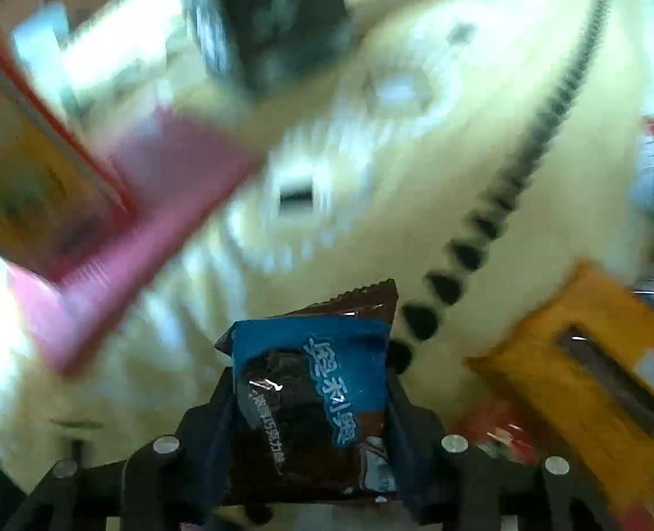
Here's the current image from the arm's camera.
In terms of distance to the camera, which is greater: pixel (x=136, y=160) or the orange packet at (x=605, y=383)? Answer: Pixel (x=136, y=160)
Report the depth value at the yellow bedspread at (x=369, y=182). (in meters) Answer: 0.18 m
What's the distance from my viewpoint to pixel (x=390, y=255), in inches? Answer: 6 in
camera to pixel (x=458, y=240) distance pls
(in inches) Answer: 6 in
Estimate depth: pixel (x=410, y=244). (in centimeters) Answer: 16 cm
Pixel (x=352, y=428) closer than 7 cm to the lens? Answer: No
